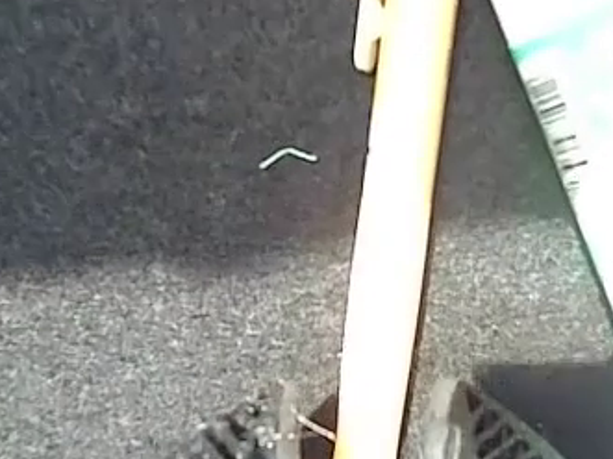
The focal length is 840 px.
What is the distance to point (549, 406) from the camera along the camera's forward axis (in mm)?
145

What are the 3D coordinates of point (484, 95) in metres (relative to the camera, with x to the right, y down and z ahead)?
(0.029, -0.022, 0.139)

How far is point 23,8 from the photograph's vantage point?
0.148 meters

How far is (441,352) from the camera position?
0.146m

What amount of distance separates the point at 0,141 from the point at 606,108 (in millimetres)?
102

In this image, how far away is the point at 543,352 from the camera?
0.471 ft

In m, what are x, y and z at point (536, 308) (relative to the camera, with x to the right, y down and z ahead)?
(0.039, 0.014, 0.143)

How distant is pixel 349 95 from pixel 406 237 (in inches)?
1.04

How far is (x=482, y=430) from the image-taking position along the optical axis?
12.2cm

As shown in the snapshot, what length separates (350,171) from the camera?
0.144 meters

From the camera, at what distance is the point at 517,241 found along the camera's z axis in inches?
5.61

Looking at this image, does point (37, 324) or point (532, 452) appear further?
point (37, 324)

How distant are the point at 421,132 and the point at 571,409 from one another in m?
0.056

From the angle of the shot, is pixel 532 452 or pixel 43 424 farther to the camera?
pixel 43 424

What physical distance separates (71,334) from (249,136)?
50mm

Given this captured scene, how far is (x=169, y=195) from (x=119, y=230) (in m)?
0.011

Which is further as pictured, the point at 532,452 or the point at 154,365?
the point at 154,365

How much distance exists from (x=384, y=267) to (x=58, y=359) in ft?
0.215

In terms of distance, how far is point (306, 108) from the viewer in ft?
0.475

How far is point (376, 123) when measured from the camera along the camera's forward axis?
0.443 ft

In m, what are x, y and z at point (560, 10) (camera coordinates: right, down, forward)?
(0.036, -0.031, 0.122)
